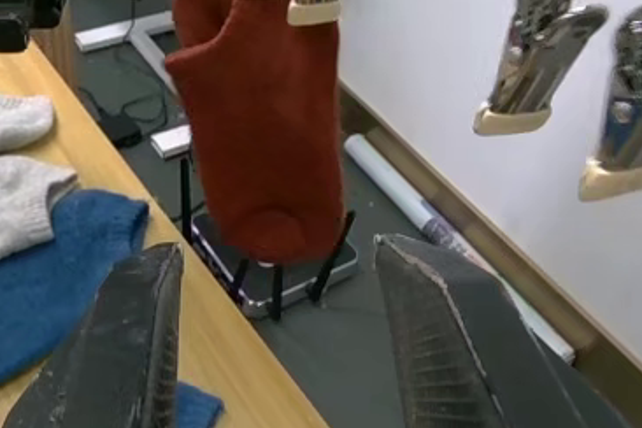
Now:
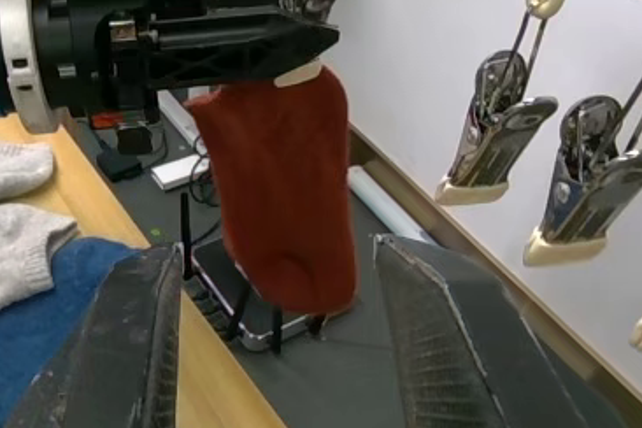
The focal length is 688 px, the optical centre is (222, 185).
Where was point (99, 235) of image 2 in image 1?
[100, 188]
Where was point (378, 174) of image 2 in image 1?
[380, 143]
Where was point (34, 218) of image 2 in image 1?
[33, 170]
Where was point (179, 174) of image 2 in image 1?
[179, 142]
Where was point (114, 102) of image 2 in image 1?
moved
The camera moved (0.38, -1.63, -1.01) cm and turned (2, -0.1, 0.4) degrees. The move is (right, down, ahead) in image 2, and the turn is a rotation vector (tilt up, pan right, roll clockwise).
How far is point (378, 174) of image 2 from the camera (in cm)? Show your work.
Match in image 1: (380, 143)
Lens distortion: small
Without the rotation = (380, 143) rotated by (-2, 0.1, -0.4) degrees = (381, 166)
Parallax in y = 166 - 174 = -8 px, too small to triangulate
Depth by eye: about 141.2 cm
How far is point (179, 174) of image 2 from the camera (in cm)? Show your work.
Match in image 1: (179, 142)
Lens distortion: small
Without the rotation = (179, 142) rotated by (-2, 0.1, -0.4) degrees = (180, 166)
Parallax in y = 166 - 174 = -8 px, too small to triangulate
Depth by eye: about 141.0 cm
